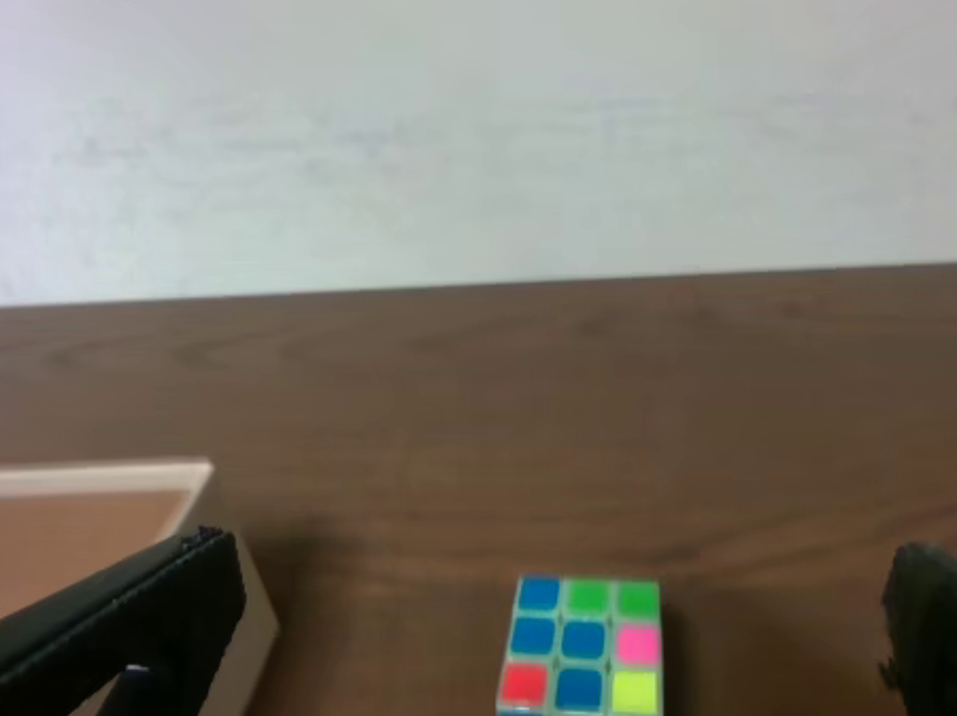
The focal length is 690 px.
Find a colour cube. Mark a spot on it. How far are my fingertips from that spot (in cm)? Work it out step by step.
Where the fingertips would meet: at (555, 590), depth: about 9.5 cm
Colour cube: at (585, 640), depth: about 25.0 cm
Forward = object depth - fingertip depth = 25.0 - 9.5 = 15.5 cm
Right of the fingertips: about 1.1 cm
Down from the fingertips: about 7.6 cm
Straight-line distance = sqrt(forward^2 + right^2 + down^2) = sqrt(15.5^2 + 1.1^2 + 7.6^2) = 17.3 cm
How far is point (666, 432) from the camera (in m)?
0.44
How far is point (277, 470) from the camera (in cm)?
42.8
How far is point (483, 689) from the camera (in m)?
0.29
